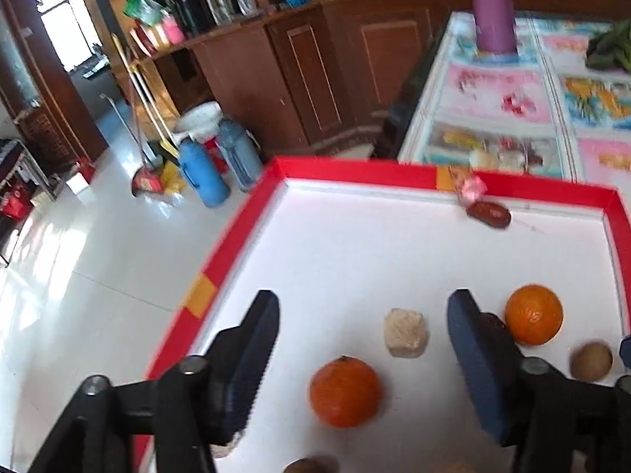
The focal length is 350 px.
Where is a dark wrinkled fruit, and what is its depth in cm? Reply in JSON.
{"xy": [490, 212], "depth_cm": 22.3}
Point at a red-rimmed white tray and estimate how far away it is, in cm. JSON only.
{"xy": [351, 241], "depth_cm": 23.8}
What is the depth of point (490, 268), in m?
0.204
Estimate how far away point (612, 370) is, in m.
0.138
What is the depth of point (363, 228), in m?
0.245
